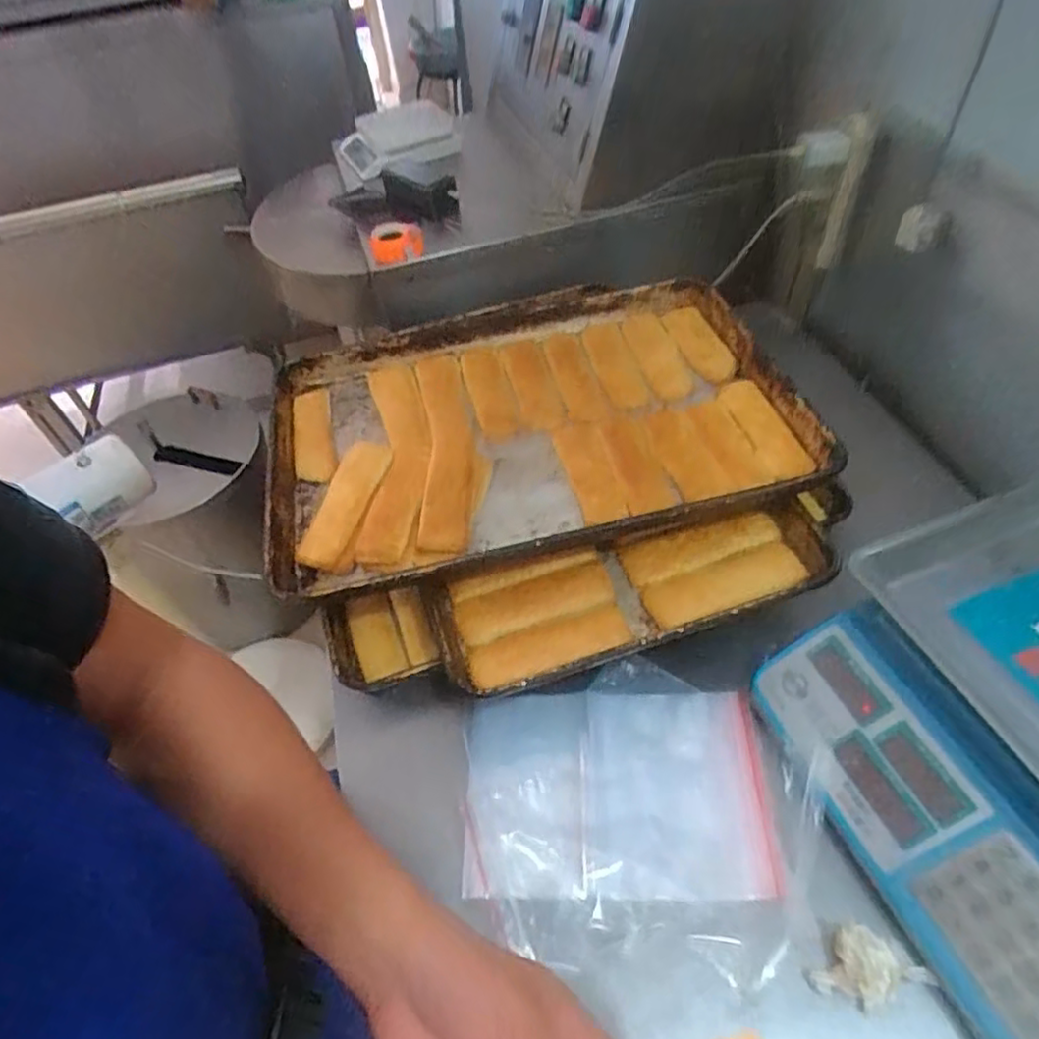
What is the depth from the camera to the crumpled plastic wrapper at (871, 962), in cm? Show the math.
Edges: (829, 930), (936, 987)
Real size parallel to the image plane ≈ 9.0 cm
Size in pixels = √((936 - 829)² + (987 - 930)²) = 121 px
Focal length ≈ 670 px
Depth = focal length · real size / size in pixels = 670 · 9.0 / 121 = 49.8 cm
